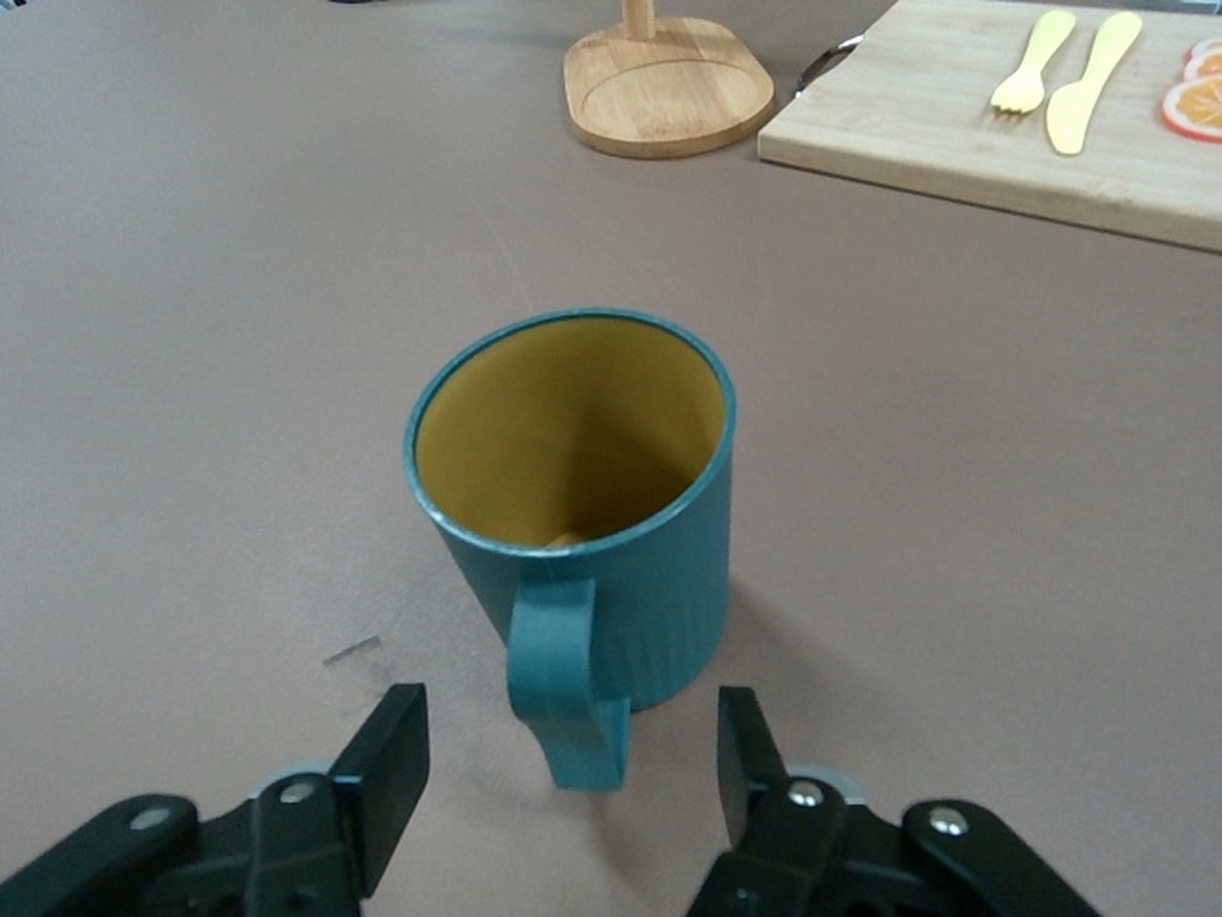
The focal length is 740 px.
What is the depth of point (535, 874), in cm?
20.4
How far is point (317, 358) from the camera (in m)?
0.372
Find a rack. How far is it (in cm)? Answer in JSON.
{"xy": [669, 83], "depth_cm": 51.2}
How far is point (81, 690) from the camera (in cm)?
26.1
